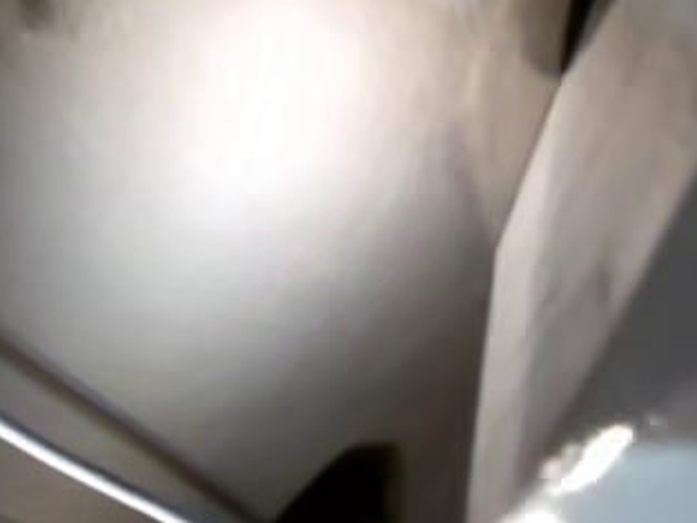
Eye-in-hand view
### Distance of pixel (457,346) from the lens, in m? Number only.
0.13

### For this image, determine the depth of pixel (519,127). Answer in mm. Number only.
107

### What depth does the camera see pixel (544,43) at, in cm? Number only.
10

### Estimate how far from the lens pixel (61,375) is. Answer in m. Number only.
0.14

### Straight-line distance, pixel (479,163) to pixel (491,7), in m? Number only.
0.03

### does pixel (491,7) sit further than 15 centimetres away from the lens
No.

